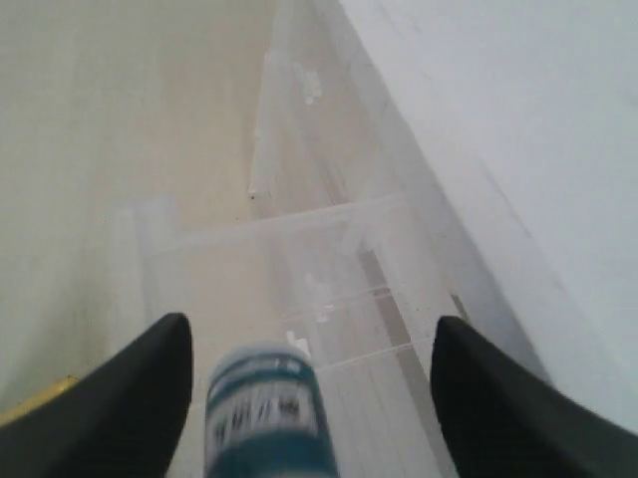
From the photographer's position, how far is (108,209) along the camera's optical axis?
415 millimetres

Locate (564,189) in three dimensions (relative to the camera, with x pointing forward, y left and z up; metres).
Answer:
(0.165, -0.082, 0.010)

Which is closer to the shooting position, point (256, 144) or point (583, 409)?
point (583, 409)

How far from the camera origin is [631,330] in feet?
0.427

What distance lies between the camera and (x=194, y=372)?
337mm

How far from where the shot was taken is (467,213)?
0.145 meters

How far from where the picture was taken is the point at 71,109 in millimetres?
486

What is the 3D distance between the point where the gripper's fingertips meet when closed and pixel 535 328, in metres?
0.055

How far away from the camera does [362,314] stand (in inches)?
9.63

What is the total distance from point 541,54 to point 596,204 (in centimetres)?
9.7

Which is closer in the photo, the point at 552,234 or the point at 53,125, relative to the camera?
the point at 552,234

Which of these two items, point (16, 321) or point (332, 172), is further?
point (16, 321)

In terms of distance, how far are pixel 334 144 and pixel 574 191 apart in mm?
117

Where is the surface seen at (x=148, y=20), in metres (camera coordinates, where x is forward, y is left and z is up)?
(0.615, 0.210, 0.246)

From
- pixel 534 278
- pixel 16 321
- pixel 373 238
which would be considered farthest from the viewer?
pixel 16 321

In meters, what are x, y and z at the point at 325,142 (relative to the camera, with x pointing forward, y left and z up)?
(0.261, -0.004, 0.040)

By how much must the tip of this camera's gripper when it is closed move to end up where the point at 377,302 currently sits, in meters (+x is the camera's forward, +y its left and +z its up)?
(0.114, -0.029, -0.008)

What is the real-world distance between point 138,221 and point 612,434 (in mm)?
138

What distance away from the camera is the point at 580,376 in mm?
117

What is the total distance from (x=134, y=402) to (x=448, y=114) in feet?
0.458

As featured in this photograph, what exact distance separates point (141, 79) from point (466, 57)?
1.386ft

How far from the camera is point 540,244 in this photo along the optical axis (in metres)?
0.144

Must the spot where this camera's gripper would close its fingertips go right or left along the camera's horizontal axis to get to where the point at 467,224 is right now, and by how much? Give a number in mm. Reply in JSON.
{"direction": "right", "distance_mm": 44}

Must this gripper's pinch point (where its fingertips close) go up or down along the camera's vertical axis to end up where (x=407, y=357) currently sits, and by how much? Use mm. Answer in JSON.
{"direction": "down", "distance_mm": 29}

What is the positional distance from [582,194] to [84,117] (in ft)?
1.496

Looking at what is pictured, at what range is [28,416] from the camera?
7.3cm

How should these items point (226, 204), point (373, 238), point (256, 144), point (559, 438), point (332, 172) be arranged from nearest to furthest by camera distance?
point (559, 438), point (373, 238), point (332, 172), point (256, 144), point (226, 204)
